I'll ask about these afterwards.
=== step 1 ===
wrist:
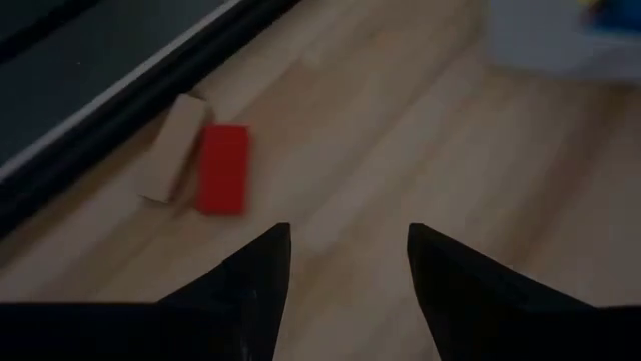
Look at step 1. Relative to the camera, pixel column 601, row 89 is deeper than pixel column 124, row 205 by 2.7 inches.
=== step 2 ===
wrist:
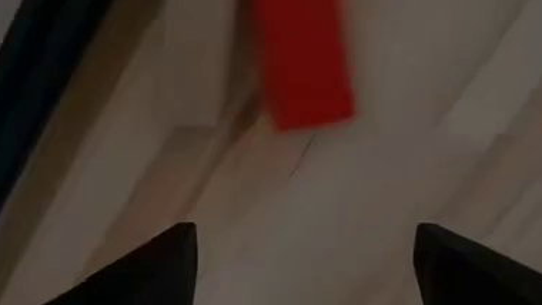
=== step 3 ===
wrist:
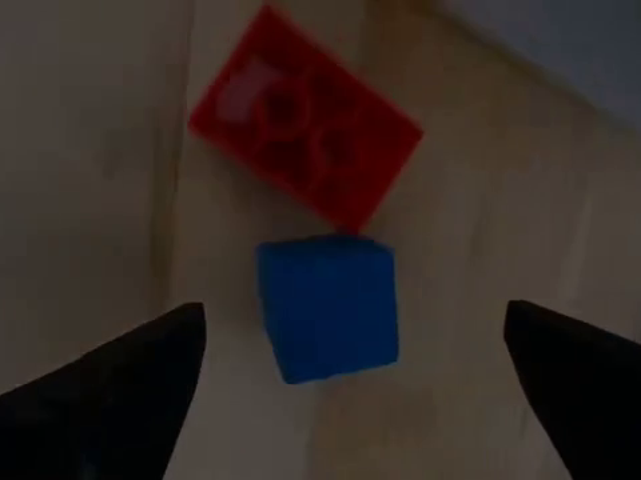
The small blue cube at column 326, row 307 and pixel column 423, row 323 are 2.2 inches apart.
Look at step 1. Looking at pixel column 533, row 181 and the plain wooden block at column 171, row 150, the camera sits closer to the plain wooden block at column 171, row 150.
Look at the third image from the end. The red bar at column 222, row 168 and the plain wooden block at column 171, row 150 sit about 1.5 inches from each other.
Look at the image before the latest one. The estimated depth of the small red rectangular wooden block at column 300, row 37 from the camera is 6.3 inches.
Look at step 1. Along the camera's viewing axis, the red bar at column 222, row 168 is 8.6 inches out.
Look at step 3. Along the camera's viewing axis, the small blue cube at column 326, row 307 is 4.2 inches out.
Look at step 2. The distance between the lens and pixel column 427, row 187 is 7.4 inches.
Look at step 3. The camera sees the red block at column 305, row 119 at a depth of 4.1 inches.
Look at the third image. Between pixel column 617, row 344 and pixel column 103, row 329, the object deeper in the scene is pixel column 103, row 329.
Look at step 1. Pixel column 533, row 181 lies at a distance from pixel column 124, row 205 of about 12.1 inches.
